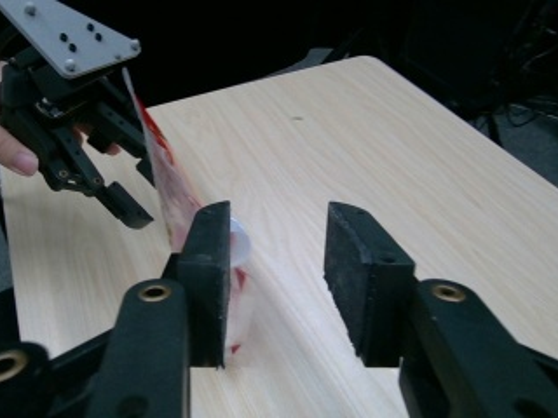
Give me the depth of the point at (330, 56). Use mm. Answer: Approx. 1453 millimeters.
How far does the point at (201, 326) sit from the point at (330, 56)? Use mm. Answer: Approx. 1518 millimeters.
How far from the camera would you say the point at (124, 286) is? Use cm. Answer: Approx. 34.2 centimeters.
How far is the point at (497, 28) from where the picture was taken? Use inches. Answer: Approx. 51.8 inches.
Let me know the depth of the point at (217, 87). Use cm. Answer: Approx. 139.3 centimeters.
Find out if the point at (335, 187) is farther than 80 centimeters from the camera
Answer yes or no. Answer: No.
